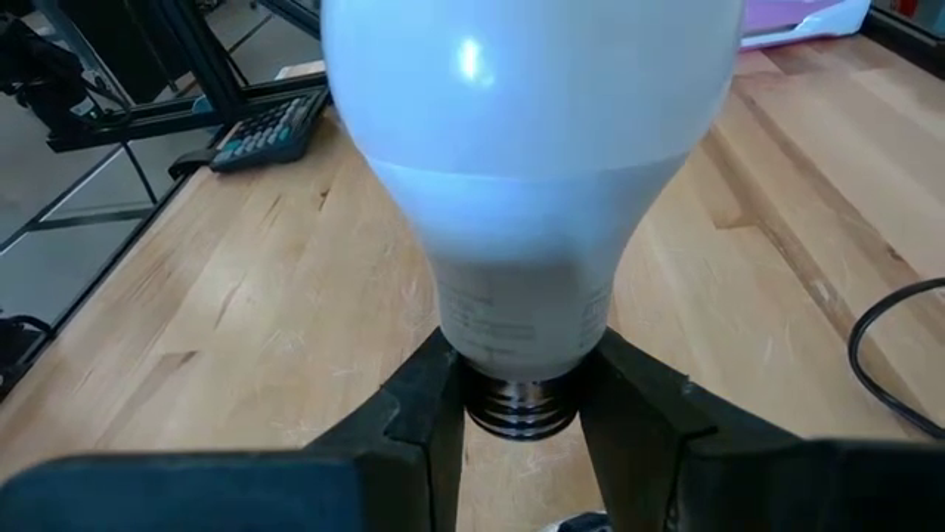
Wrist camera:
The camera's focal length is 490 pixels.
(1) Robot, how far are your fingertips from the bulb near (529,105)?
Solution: 0.067 metres
